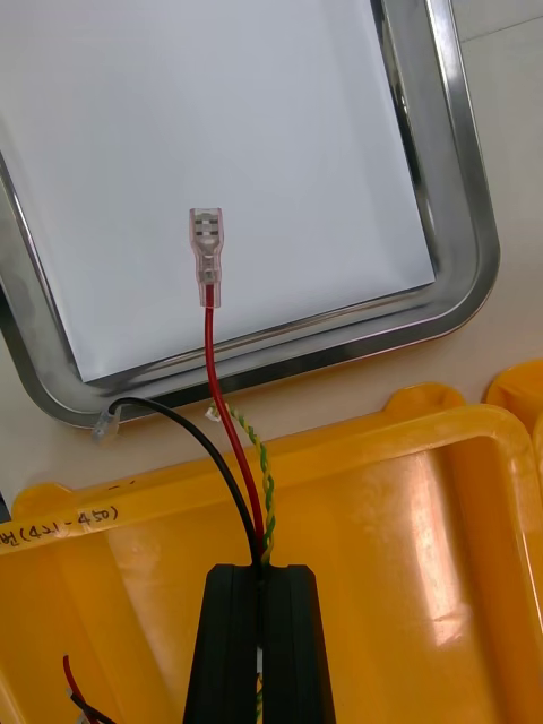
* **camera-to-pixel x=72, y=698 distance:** 0.275m
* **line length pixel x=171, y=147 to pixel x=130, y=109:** 0.029m
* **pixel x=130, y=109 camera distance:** 0.236m
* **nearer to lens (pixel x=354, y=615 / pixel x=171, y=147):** pixel x=171, y=147
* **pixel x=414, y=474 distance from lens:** 0.271m
